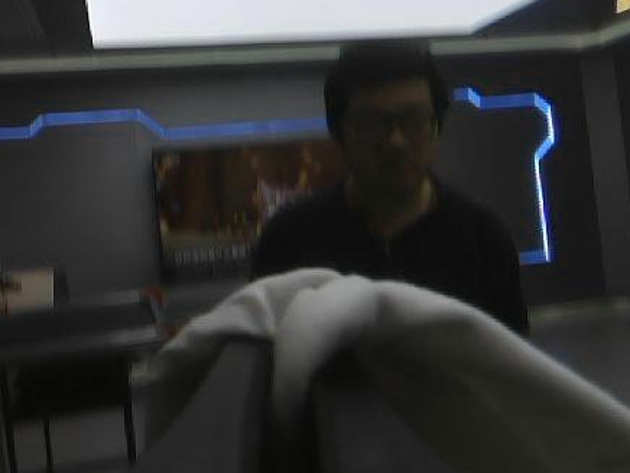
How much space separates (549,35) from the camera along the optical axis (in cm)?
464.0

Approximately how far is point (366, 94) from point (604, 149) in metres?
4.355

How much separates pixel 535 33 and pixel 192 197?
2.438m

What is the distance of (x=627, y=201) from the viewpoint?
4.846 meters

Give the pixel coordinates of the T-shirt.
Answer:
[476, 384]

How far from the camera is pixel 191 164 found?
4.414 meters

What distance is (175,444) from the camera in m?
0.080

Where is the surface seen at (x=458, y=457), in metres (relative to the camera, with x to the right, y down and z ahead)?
(0.025, 0.039, 0.131)

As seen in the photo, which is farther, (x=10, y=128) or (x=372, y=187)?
(x=10, y=128)

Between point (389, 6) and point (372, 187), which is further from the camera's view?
point (389, 6)

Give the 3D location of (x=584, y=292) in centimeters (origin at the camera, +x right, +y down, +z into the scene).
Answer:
(173.4, 35.5, 477.5)

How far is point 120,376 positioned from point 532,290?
3.050m

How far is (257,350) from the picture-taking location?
0.335ft

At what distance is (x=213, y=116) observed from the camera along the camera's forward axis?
4505 mm

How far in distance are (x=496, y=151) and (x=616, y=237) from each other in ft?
3.217

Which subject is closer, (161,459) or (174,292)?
(161,459)

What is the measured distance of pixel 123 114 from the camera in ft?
14.505

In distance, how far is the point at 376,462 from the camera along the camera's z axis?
77 millimetres
